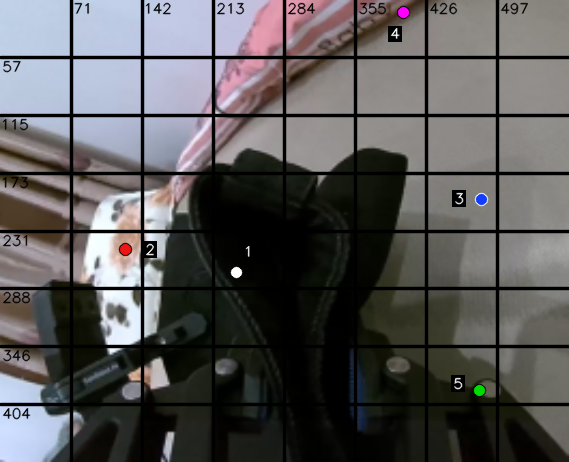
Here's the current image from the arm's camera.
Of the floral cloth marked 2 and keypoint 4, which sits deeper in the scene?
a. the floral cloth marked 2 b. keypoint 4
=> a. the floral cloth marked 2
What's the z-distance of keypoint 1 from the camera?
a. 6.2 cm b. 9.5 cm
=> b. 9.5 cm
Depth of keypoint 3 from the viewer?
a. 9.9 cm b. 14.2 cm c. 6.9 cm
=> b. 14.2 cm
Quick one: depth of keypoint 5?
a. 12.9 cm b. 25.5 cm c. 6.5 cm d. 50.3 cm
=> c. 6.5 cm
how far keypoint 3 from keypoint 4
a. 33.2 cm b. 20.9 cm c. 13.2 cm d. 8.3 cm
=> b. 20.9 cm
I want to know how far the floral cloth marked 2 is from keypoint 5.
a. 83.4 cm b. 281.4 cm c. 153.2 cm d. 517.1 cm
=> a. 83.4 cm
